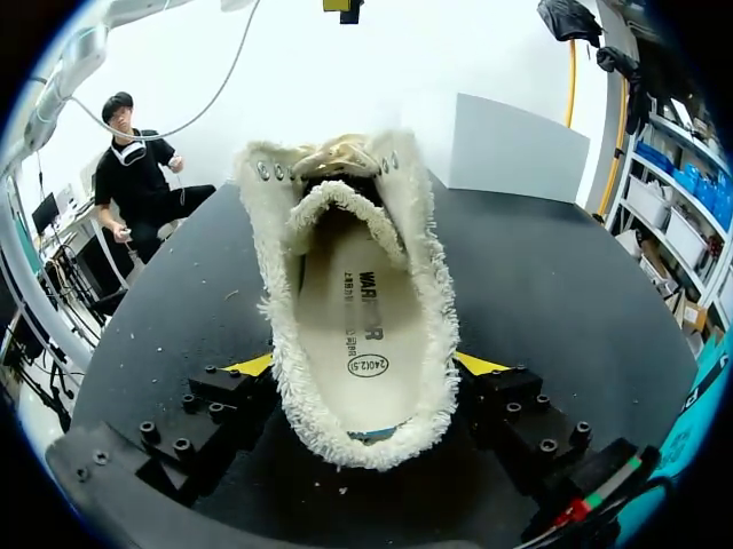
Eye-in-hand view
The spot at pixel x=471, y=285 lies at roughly 0.168 m from the camera.
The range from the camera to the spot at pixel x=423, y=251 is 0.093 m.
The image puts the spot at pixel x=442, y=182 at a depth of 0.333 m.
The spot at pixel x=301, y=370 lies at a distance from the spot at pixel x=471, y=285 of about 0.136 m.
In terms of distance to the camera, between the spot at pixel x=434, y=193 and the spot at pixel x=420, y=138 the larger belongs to the spot at pixel x=420, y=138.
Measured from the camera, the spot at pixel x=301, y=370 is 0.081 m away.
